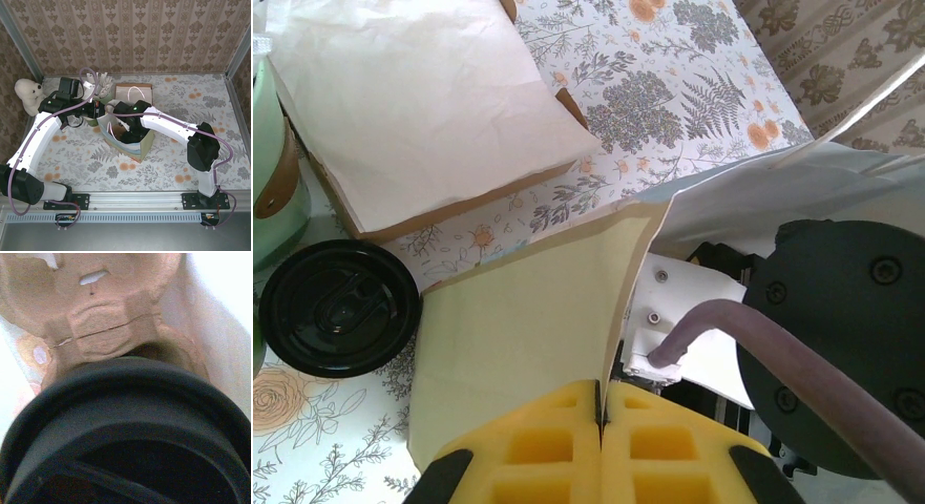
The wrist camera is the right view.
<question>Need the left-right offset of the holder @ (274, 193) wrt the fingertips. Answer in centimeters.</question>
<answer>17.3 cm left.</answer>
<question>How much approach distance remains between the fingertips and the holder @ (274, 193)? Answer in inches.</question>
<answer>Approximately 5.5 in.</answer>
